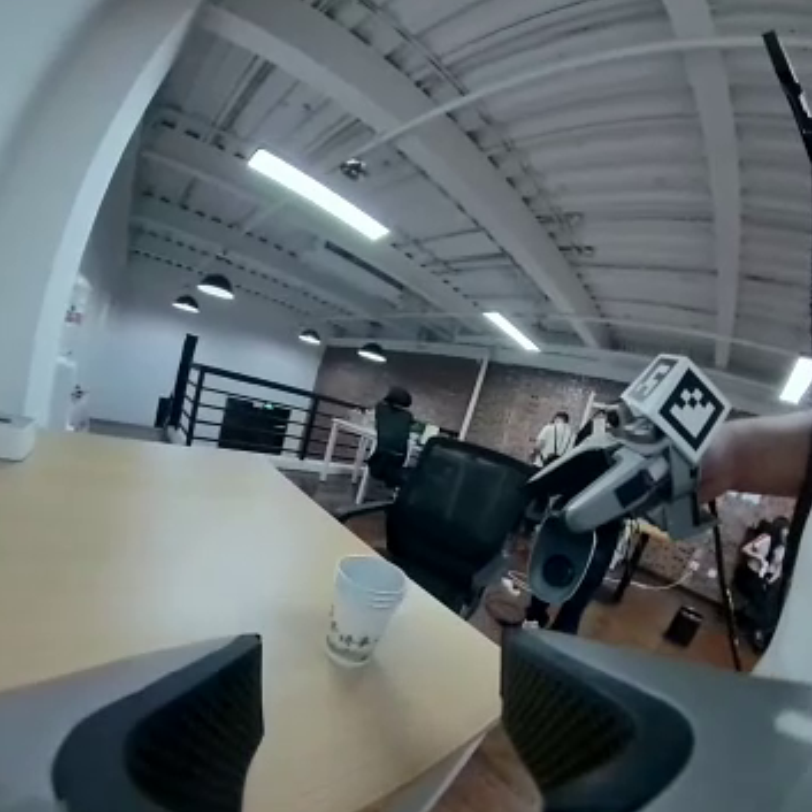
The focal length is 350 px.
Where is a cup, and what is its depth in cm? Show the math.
Pixel: (362, 615)
Edges: (331, 604), (395, 612)
Size in pixels = sqrt((395 - 331)^2 + (612 - 604)^2) = 64 px
Actual size ≈ 6.3 cm
Depth = focal length * actual size / size in pixels = 350 * 6.3 / 64 = 34.5 cm
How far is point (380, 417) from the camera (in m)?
3.293
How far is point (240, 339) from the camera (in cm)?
509.9
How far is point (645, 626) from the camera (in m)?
2.493
